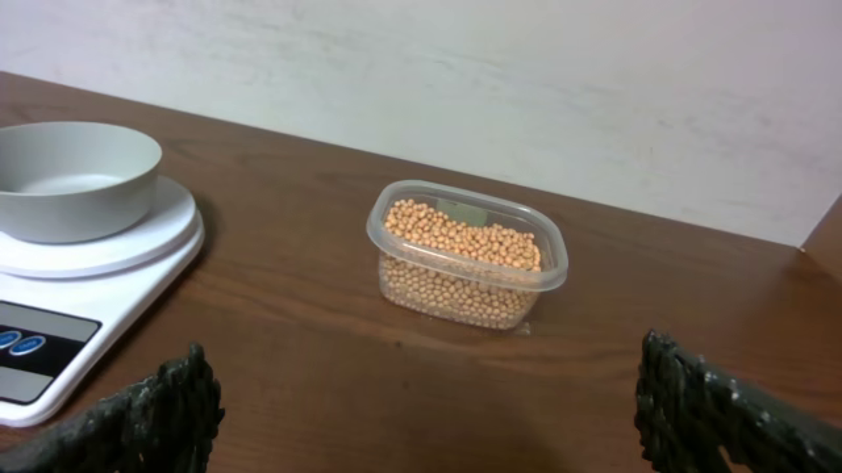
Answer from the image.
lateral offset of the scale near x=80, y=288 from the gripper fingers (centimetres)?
left: 23
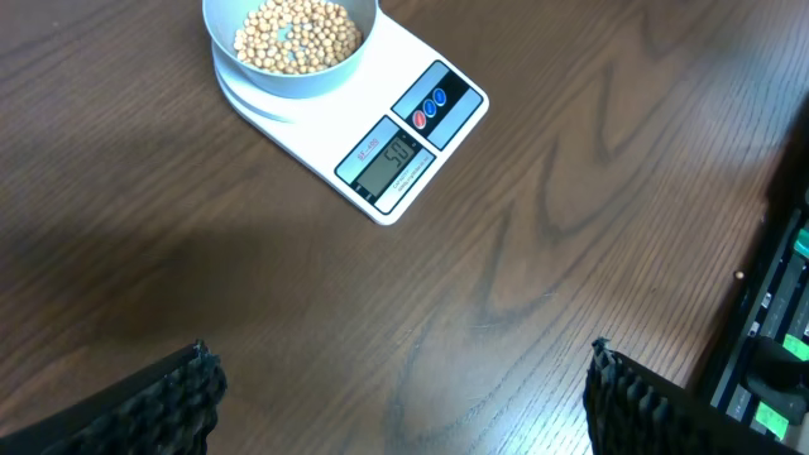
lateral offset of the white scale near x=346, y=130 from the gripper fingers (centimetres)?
left: 5
